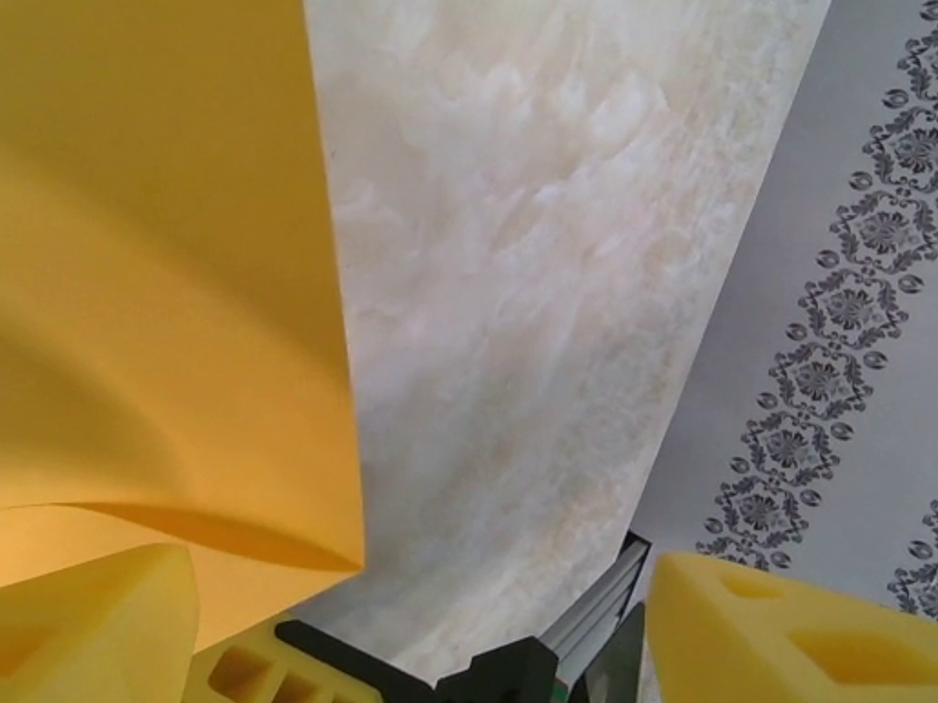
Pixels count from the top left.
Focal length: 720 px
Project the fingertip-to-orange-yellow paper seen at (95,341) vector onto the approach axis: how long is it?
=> Around 37 millimeters.
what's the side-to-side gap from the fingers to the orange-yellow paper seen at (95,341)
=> Left 55 millimeters.
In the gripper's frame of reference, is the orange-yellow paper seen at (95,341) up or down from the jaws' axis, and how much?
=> Up 16 millimeters.
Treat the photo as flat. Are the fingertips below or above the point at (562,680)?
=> Above.
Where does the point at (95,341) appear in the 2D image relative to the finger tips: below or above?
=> Above.
